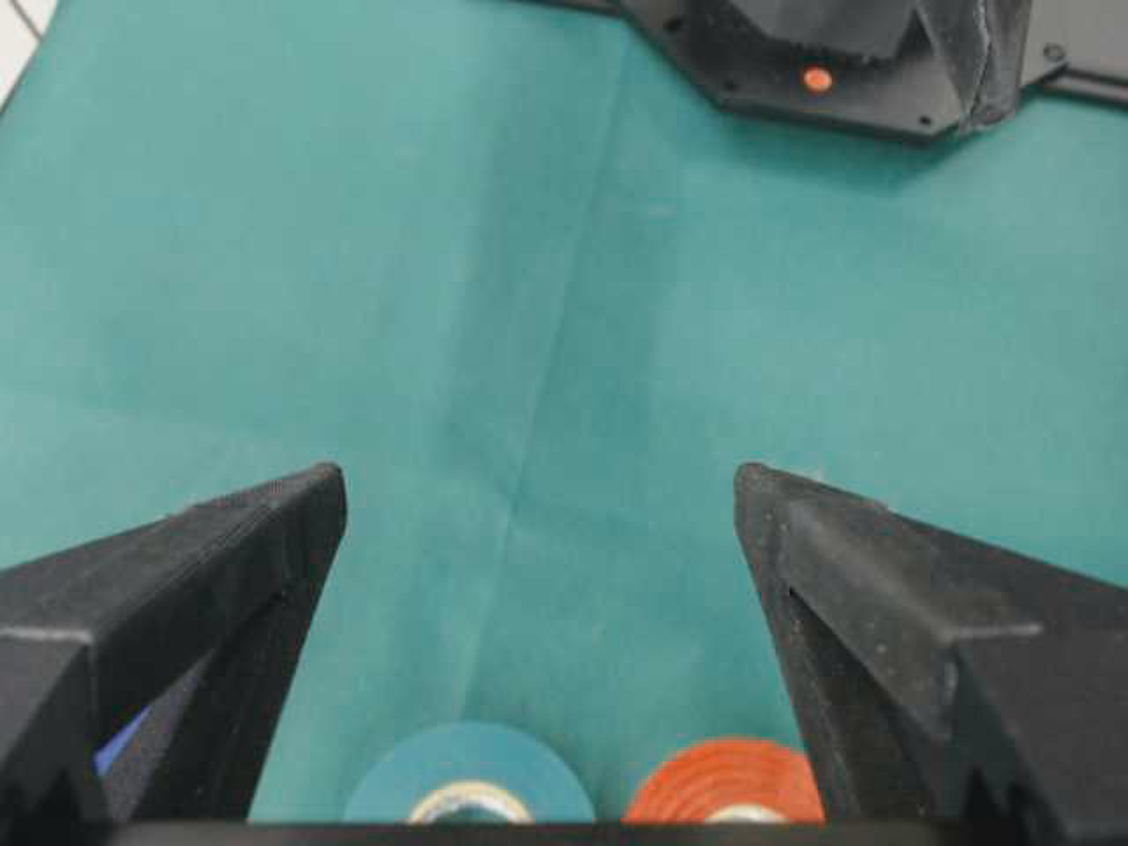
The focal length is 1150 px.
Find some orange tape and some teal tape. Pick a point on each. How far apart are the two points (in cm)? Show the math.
Orange tape: at (723, 774), depth ~ 30.6 cm
Teal tape: at (452, 753), depth ~ 30.5 cm
Difference across the image ~ 7.3 cm
Depth difference = 30.6 - 30.5 = 0.1 cm
Straight-line distance = sqrt(difference across the image**2 + depth difference**2) = sqrt(7.3**2 + 0.1**2) = 7.3 cm
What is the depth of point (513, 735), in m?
0.31
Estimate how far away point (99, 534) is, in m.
0.34
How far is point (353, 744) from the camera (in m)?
0.32
